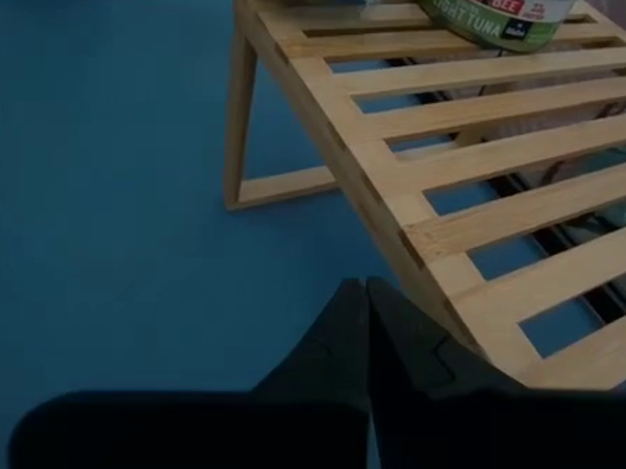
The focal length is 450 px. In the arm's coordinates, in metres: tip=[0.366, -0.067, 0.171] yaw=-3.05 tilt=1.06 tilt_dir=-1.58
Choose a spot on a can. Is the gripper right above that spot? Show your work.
Can: at (502, 7)
Going straight down, the gripper lands at: (274, 462)
Error right in the picture ~ 0.078 m
Error up in the picture ~ 0.165 m
Picture right, in the arm's axes = (cos(yaw), sin(yaw)) = (cos(-3.05), sin(-3.05)) = (-0.996, -0.091)
Picture up, in the arm's axes = (-sin(yaw), cos(yaw)) = (0.091, -0.996)
Move = error right * picture right + error up * picture up = 0.078 * (-0.996, -0.091) + 0.165 * (0.091, -0.996) = (-0.063, -0.171) m
Goal = tip + move = (0.366, -0.067) + (-0.063, -0.171) = (0.303, -0.238) m
Distance to move = sqrt((-0.063)**2 + (-0.171)**2) = 0.182 m
Lined up (within 0.02 m)? 0.182 >= 0.02, so no
